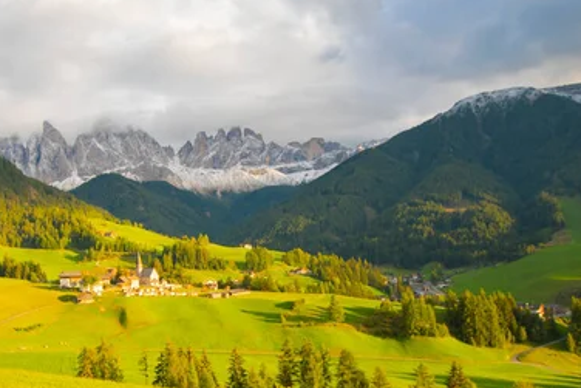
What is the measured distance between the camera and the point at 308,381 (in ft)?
225

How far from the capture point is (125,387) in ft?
141

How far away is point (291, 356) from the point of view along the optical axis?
245 feet

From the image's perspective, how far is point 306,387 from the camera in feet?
223

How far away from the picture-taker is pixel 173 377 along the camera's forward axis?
64.3 meters

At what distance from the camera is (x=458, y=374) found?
206ft

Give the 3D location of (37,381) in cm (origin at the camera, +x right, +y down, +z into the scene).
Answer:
(-2086, 1553, 3997)

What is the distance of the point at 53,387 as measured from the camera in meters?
37.5

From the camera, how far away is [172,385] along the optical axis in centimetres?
6344

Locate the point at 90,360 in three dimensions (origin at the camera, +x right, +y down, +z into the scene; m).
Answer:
(-27.09, 22.75, 66.47)

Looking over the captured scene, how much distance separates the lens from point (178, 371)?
6534 centimetres
